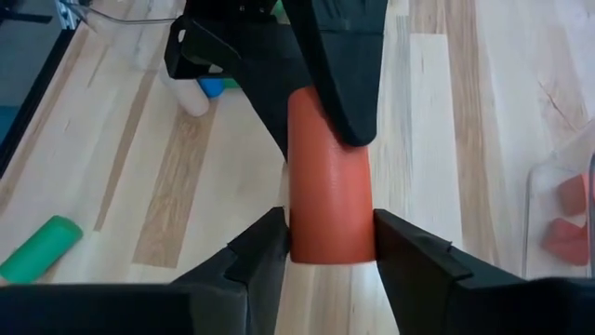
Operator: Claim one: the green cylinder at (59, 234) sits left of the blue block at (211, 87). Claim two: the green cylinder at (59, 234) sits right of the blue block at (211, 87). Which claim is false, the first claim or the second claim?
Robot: the second claim
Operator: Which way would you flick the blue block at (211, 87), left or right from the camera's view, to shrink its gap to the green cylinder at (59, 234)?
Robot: left
